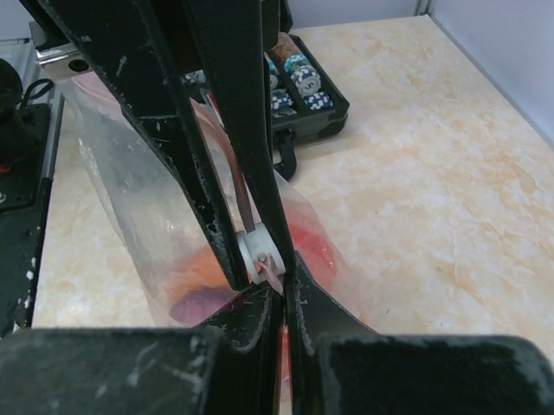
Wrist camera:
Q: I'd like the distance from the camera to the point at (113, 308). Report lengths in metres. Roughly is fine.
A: 0.40 metres
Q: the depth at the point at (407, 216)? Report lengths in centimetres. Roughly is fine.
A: 46 centimetres
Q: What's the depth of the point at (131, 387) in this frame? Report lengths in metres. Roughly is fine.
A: 0.03 metres
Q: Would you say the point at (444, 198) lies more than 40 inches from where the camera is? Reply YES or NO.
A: NO
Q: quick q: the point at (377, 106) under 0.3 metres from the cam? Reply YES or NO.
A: NO
